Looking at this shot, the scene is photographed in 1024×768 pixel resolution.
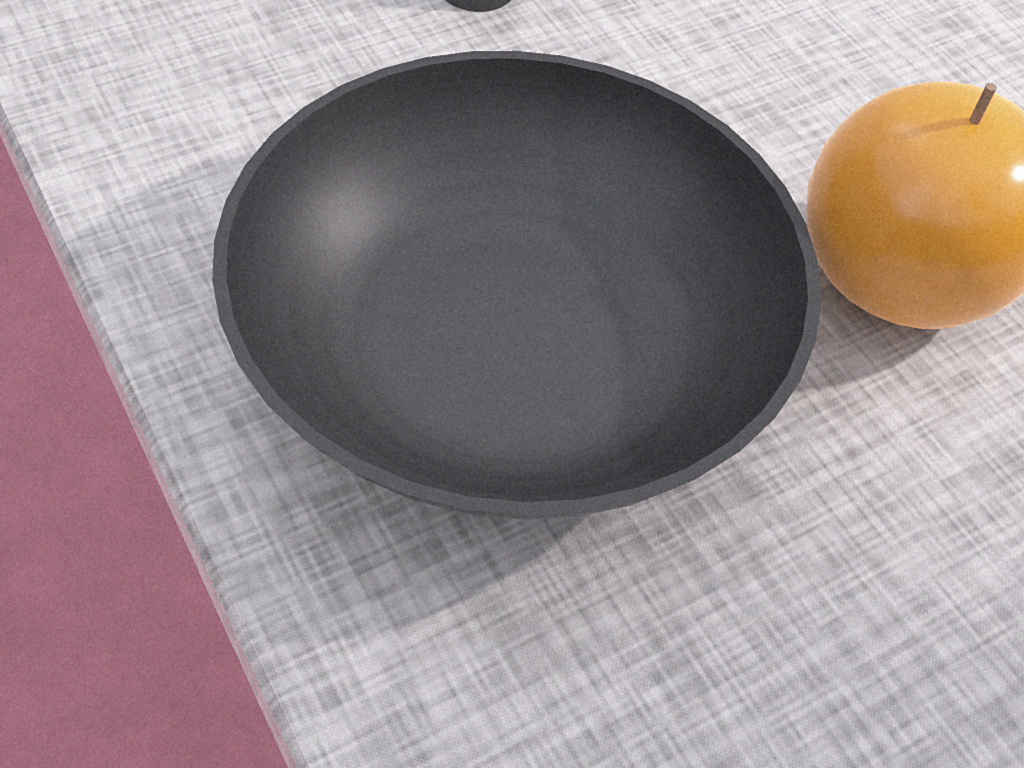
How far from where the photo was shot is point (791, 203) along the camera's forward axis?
0.295 meters

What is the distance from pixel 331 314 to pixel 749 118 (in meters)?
0.142

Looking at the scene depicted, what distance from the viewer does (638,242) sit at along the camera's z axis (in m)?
0.320

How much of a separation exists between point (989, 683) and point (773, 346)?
0.085 m

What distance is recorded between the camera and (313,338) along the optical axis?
11.45 inches

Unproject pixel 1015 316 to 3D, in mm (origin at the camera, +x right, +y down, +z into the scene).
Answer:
(131, -18, 324)

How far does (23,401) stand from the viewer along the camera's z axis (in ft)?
3.684

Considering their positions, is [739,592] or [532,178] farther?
[532,178]

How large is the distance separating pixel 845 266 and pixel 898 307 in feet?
0.052

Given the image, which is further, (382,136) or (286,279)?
(382,136)

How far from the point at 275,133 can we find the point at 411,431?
7.9 cm

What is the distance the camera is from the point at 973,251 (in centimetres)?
27.9

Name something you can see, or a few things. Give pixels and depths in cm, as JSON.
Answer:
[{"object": "bowl", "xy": [516, 283], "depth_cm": 31.4}]

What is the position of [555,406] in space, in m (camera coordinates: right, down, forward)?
(0.010, 0.005, 0.293)

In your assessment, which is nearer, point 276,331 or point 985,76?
point 276,331

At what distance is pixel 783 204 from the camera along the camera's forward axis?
0.295 metres

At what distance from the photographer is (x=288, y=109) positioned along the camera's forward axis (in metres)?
0.350

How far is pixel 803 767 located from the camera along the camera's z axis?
0.250m
